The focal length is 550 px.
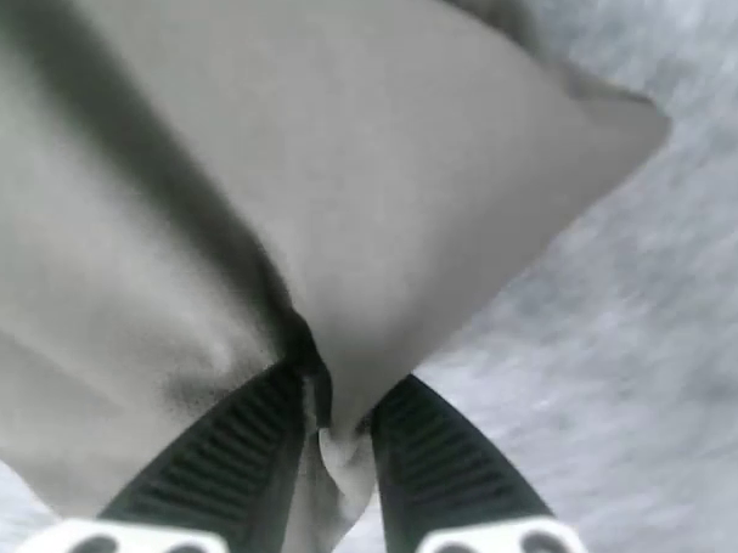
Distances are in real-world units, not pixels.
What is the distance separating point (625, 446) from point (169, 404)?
0.389ft

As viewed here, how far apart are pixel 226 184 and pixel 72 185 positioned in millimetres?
32

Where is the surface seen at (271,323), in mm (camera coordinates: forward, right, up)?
(129, -23, -11)

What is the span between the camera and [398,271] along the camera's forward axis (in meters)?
0.120

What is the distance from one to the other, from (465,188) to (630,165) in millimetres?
34

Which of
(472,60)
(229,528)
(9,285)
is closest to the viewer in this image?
(229,528)

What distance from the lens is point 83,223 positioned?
0.118 meters

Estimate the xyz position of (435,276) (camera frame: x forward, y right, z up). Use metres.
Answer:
(0.122, 0.015, 0.000)

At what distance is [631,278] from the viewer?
124 mm

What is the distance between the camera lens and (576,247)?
12.1 cm

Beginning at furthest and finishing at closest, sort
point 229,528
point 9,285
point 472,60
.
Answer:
point 9,285 → point 472,60 → point 229,528

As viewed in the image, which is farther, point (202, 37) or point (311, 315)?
point (311, 315)

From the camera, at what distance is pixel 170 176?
116 millimetres

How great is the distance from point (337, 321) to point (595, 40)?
7.8cm

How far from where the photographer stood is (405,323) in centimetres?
12.6

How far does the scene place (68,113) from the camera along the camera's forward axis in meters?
0.110

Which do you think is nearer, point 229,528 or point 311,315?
point 229,528

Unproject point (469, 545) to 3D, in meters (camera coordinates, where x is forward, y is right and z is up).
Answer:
(0.075, 0.014, -0.037)

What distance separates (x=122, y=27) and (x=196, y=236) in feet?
0.140

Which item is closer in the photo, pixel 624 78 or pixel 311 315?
pixel 624 78

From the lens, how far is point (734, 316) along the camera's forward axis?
12.7 centimetres

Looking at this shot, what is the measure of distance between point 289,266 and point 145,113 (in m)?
0.042

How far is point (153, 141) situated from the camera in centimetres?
11.3
